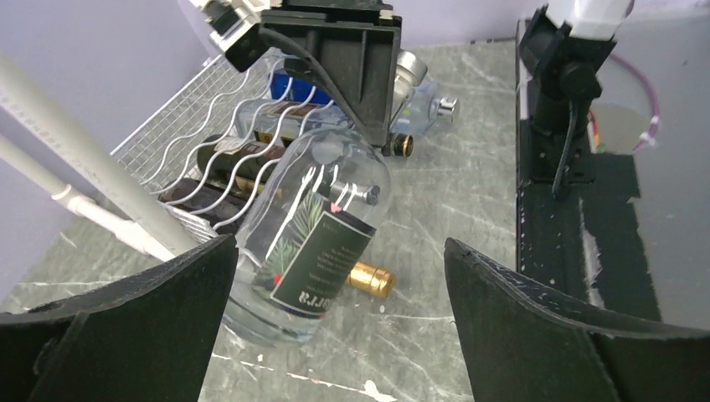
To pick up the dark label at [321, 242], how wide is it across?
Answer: About 2.3 in.
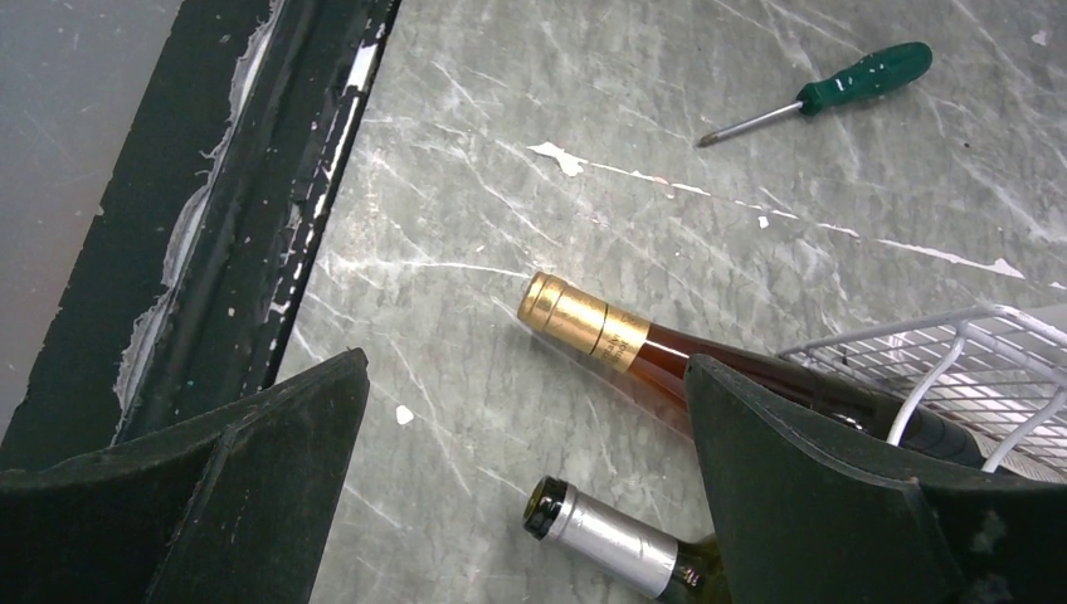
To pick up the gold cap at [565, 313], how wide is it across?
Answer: About 1.0 in.
